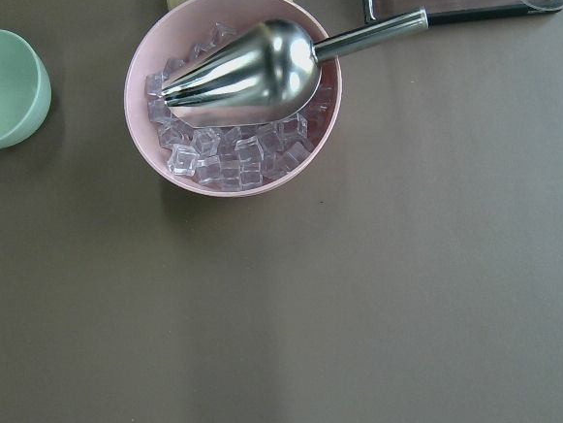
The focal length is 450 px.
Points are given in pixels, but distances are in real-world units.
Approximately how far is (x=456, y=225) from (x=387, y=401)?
0.185 meters

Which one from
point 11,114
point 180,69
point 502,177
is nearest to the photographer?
point 180,69

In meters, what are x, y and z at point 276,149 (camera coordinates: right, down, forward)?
(-0.005, -0.058, 0.422)

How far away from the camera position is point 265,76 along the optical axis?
0.380 metres

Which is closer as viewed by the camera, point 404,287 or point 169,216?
point 404,287

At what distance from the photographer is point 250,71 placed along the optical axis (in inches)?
15.07

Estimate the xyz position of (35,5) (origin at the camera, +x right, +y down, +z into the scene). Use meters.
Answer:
(-0.304, -0.254, 0.551)

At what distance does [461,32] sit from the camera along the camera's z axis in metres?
0.486

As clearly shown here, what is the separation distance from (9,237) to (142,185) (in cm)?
16.3

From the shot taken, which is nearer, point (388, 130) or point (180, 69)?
point (180, 69)

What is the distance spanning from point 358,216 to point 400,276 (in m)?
0.073

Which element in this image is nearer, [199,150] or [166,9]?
[199,150]

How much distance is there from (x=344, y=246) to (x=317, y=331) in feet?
0.293

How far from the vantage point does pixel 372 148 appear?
47.4 centimetres

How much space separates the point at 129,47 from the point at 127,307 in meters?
0.300

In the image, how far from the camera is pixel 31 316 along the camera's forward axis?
483 millimetres

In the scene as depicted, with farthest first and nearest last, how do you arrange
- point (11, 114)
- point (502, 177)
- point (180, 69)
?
point (11, 114)
point (502, 177)
point (180, 69)

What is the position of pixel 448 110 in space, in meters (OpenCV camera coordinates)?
(0.175, -0.107, 0.473)

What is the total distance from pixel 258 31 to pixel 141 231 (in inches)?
9.54

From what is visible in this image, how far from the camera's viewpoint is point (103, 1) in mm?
542

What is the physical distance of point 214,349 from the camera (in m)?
0.457

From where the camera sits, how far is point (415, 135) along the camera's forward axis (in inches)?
18.57

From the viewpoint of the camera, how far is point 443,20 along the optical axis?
48.4 cm
